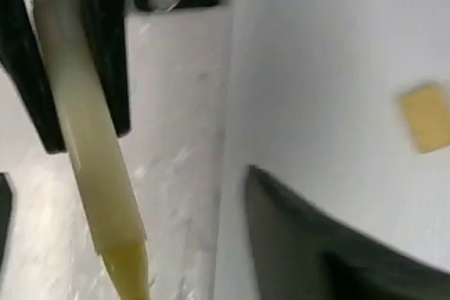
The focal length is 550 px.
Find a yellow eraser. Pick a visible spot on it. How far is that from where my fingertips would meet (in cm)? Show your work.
Where the fingertips would meet: pixel (127, 181), depth ≈ 14.9 cm
Yellow eraser: pixel (428, 114), depth ≈ 28.9 cm
Ahead = object depth - fingertip depth = 28.9 - 14.9 = 14.0 cm
Right of the fingertips ≈ 15.5 cm
Down from the fingertips ≈ -1.7 cm
Total distance = √(ahead² + right² + down²) = √(14.0² + 15.5² + (-1.7)²) = 21.0 cm
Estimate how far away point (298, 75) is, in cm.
34.1
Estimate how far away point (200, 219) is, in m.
0.37
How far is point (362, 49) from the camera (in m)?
0.32
